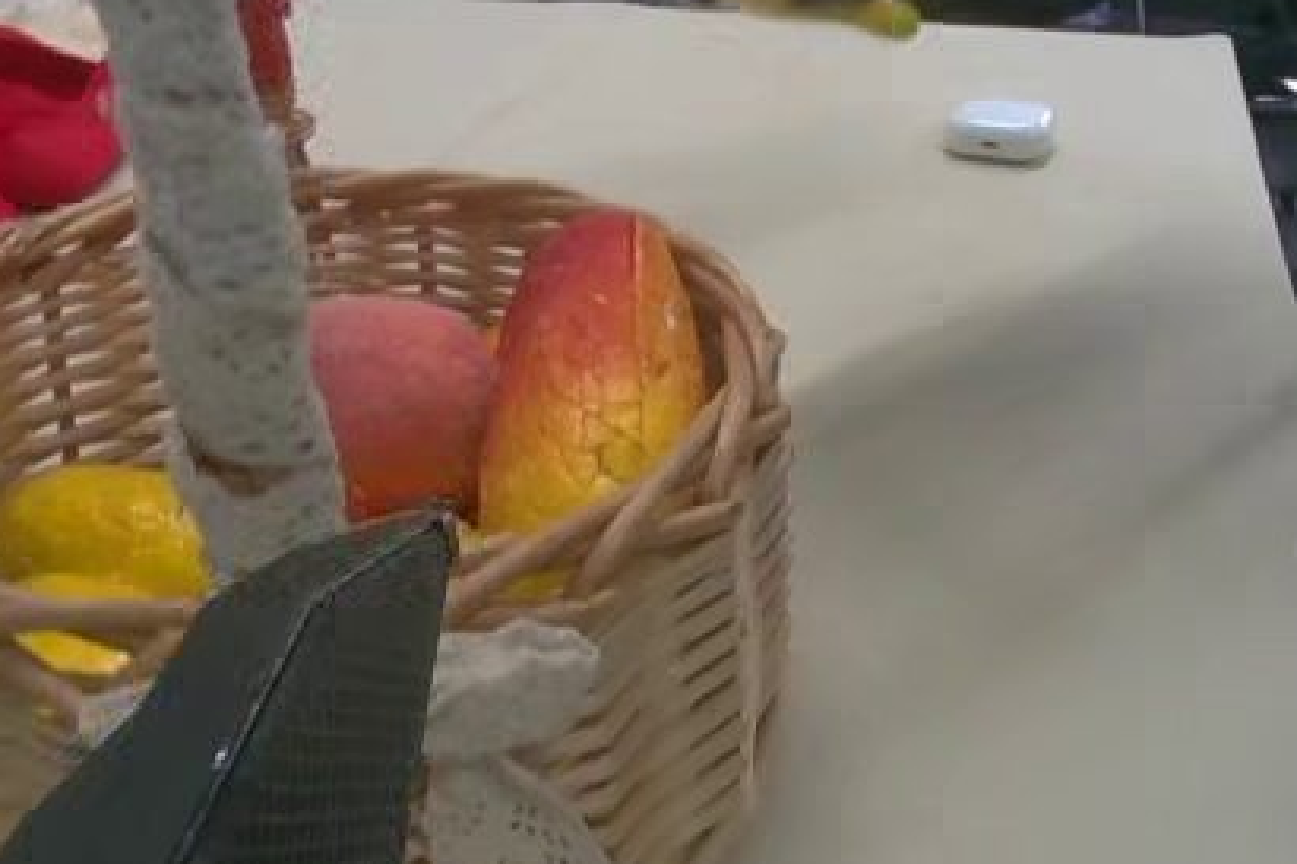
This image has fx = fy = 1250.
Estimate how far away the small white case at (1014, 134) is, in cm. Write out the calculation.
Physical size ≈ 5.4 cm
Opposite edges: (944, 134), (1054, 134)
Size in the image = 1054 - 944 = 110 px
Depth = focal length × physical size / size in the image = 1250 × 5.4 / 110 = 61.4 cm
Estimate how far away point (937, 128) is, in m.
0.646
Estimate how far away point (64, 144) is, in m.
0.594
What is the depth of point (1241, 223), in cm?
55.2
